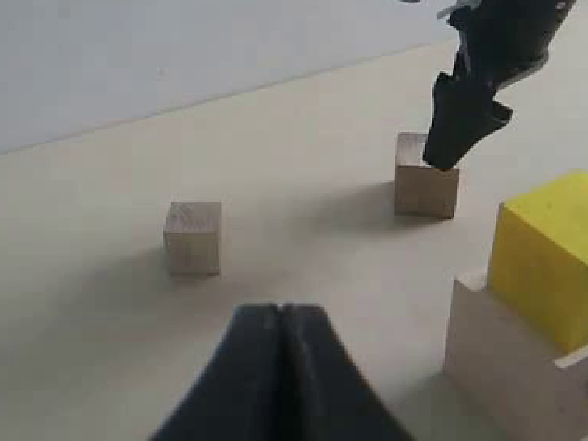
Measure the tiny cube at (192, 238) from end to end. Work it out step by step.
Physical size ≈ 5.4 cm
Opposite edges: (192, 202), (192, 275)
Size in the image = 275 − 202 = 73 px
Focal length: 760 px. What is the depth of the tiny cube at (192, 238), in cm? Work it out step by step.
Depth = focal length × physical size / size in the image = 760 × 5.4 / 73 = 56.2 cm
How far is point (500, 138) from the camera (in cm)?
71.7
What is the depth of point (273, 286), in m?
0.560
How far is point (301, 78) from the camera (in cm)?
83.1
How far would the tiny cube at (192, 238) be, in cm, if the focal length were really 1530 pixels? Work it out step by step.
Depth = focal length × physical size / size in the image = 1530 × 5.4 / 73 = 113.2 cm
